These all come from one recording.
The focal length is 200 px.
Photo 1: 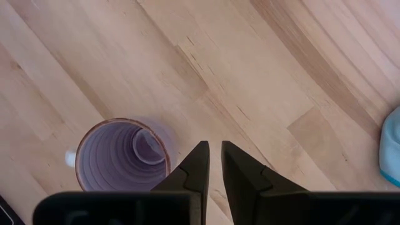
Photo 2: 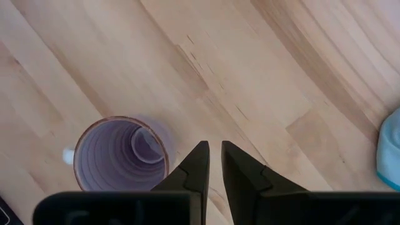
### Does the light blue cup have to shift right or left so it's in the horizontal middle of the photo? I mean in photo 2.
left

